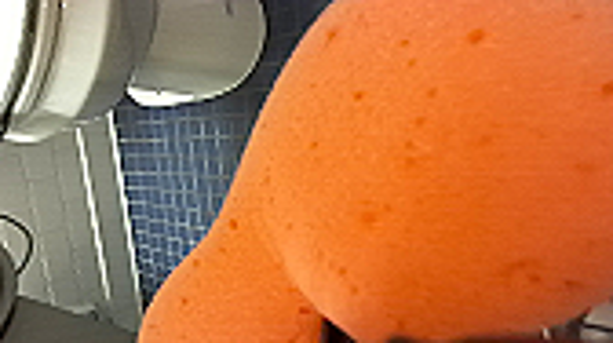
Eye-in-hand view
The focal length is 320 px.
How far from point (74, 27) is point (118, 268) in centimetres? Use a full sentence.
Point (118, 268) and point (74, 27) sit about 98.4 cm from each other.
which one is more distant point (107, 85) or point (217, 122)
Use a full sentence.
Of point (107, 85) and point (217, 122), the camera is farther from point (217, 122).
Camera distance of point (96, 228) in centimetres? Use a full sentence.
Point (96, 228) lies at roughly 106.4 cm from the camera.
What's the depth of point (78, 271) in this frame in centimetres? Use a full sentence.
The range from the camera to point (78, 271) is 102.2 cm.
